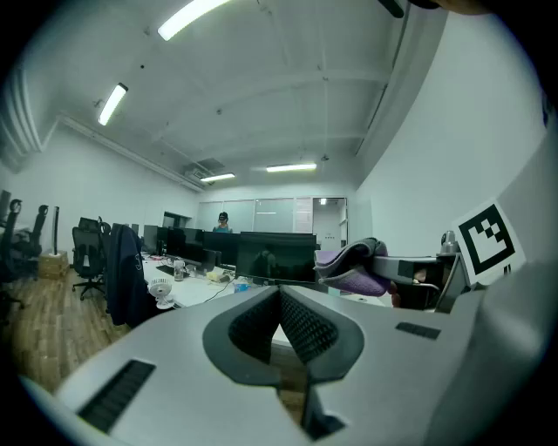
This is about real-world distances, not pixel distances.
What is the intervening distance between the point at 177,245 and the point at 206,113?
2664mm

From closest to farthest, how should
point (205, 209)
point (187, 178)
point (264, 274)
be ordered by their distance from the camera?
point (264, 274) < point (187, 178) < point (205, 209)

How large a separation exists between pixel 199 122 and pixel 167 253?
2815mm

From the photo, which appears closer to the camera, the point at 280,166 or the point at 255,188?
the point at 280,166

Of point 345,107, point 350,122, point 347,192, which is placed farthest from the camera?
point 347,192

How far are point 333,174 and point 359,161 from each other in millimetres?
954

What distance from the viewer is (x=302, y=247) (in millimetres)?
967

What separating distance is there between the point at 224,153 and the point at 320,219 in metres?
3.36

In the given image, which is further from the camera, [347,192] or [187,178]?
[187,178]

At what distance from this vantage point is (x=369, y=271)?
16.5 cm

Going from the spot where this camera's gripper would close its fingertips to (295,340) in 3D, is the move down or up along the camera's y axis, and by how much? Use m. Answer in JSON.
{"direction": "down", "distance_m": 0.037}

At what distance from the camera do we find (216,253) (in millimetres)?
1287

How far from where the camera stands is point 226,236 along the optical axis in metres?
1.53

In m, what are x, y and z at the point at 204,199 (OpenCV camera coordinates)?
(-2.879, -0.879, 4.590)

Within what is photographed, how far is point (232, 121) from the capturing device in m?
2.39

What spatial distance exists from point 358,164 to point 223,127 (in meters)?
3.78

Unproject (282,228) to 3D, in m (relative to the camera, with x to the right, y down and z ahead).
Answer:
(0.057, 0.191, 3.762)

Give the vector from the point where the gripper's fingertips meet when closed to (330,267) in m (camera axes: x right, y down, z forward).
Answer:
(0.065, 0.013, 0.067)

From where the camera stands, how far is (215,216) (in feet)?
14.28

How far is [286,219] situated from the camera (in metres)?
3.76

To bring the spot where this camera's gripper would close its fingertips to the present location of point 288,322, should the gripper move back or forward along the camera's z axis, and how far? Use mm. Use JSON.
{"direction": "back", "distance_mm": 19}

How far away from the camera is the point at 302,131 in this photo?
268.0 centimetres

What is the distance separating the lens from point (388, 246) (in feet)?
5.62

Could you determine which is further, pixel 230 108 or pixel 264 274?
pixel 230 108

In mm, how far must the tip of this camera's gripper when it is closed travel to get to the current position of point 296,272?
880

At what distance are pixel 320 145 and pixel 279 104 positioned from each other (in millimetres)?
1556

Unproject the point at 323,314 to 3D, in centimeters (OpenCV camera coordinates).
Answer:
(2.4, 5.2, 6.4)
